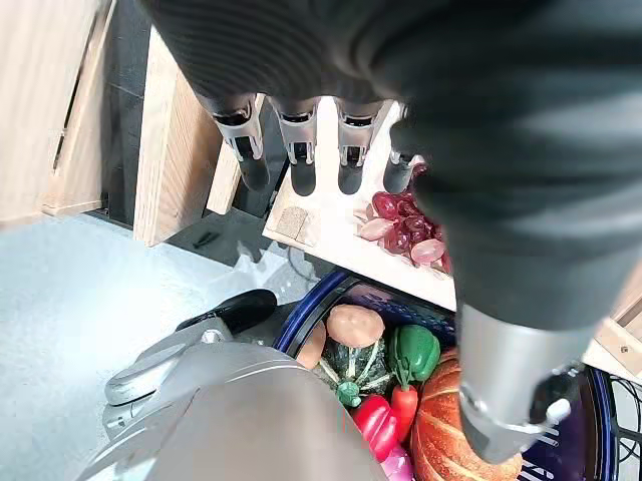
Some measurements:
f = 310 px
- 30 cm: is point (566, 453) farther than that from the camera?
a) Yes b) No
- a
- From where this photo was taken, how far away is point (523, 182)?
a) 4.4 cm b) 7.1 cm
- a
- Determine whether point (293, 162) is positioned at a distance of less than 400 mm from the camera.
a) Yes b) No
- a
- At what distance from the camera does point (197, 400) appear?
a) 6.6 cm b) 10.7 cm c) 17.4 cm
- c
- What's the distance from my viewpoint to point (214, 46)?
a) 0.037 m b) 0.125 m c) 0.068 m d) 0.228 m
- c
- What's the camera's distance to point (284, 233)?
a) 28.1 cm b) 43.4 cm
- a
